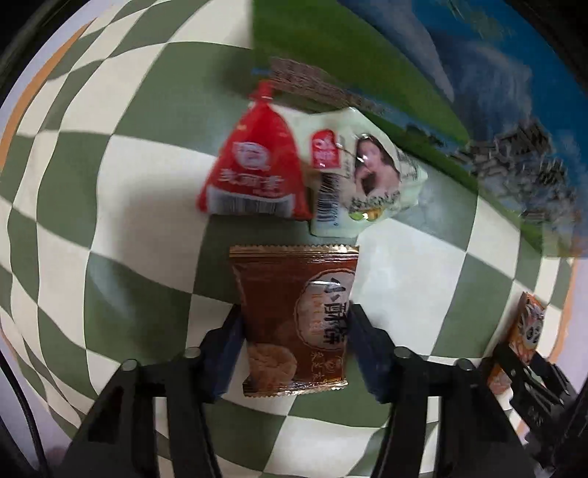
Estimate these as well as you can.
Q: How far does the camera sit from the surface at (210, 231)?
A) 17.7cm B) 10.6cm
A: B)
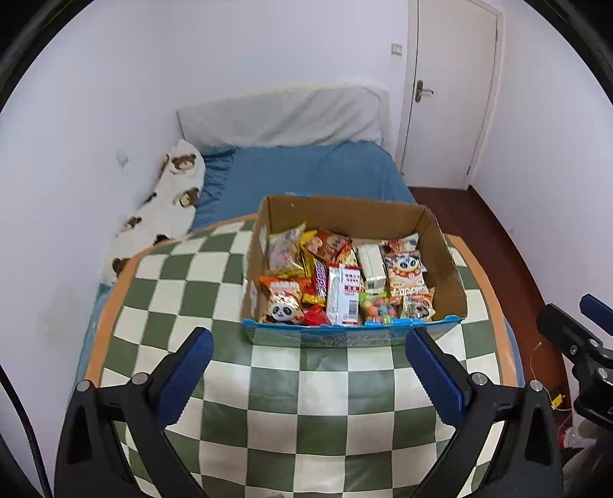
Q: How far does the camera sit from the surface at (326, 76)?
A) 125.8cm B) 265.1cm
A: A)
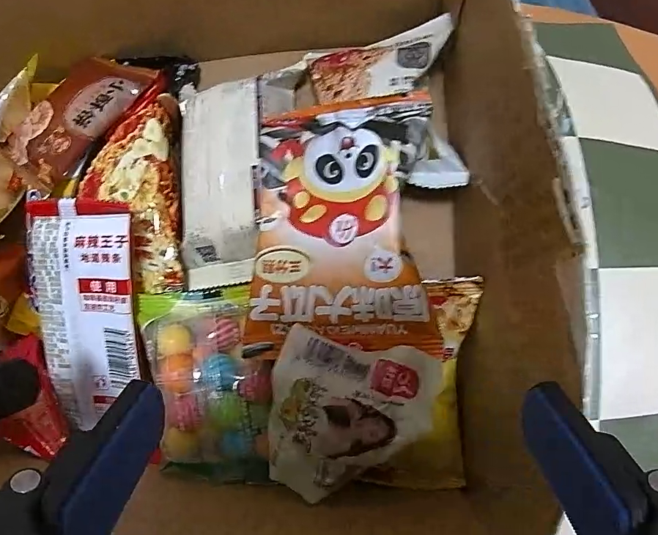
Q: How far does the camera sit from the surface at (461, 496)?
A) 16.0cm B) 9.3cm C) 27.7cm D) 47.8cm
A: A)
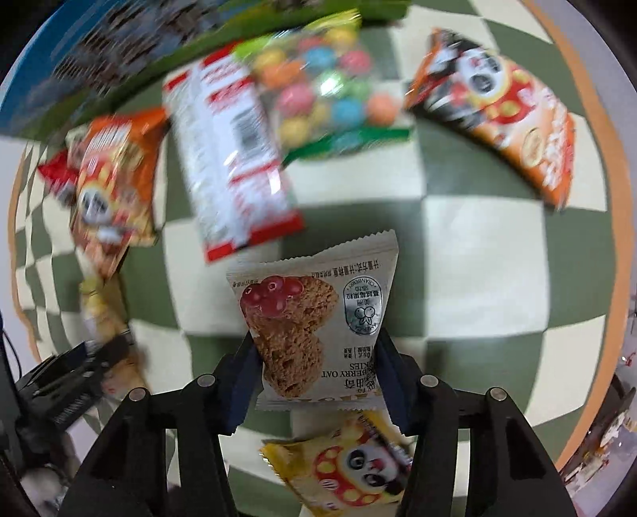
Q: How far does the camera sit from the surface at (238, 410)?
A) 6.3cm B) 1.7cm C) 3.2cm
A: A)
